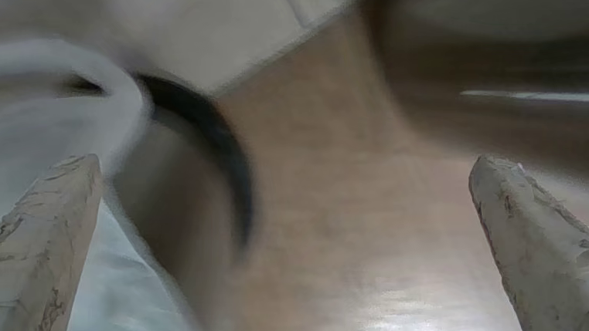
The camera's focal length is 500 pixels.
(1) How much is the distance from the surface at <262, 270> to the surface at <413, 135>? (Unit: mm)
Solution: 186
(2) Let me know the depth of the surface at <413, 135>. (Unit: mm)
Solution: 464
(3) Range to the surface at <267, 28>? (Unit: mm)
Solution: 434
(4) Is the surface at <222, 78> more distant from the camera than 200 millimetres? (yes/no)
Solution: yes
(5) What's the straight distance from the surface at <240, 33> over to the surface at <267, 28>? (Unit: mm)
Solution: 23
(6) How far is the surface at <222, 78> from the surface at <401, 109>? (Unit: mm)
Solution: 160
(7) Work out how far the surface at <262, 270> is from the camera's viewpoint. (Unit: mm)
Solution: 470
